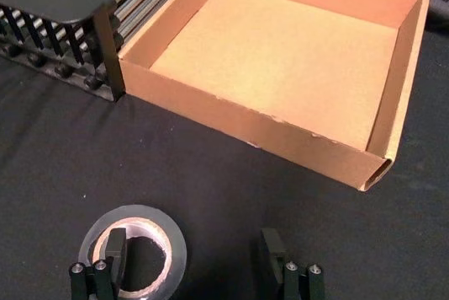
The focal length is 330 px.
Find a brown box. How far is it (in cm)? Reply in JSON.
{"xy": [291, 57], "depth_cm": 30.1}
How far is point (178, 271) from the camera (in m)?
0.189
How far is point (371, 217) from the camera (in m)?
0.212
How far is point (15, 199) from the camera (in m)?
0.229
